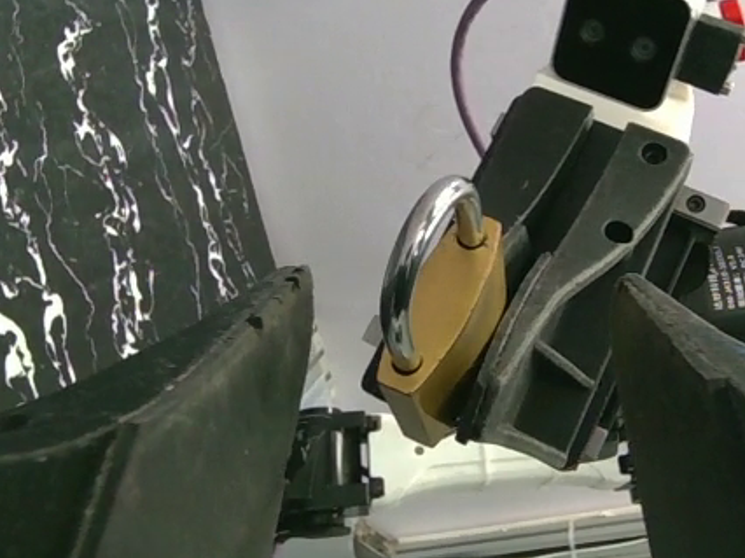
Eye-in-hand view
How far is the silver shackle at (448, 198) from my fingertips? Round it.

3 cm

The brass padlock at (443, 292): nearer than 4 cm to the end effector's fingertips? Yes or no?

yes

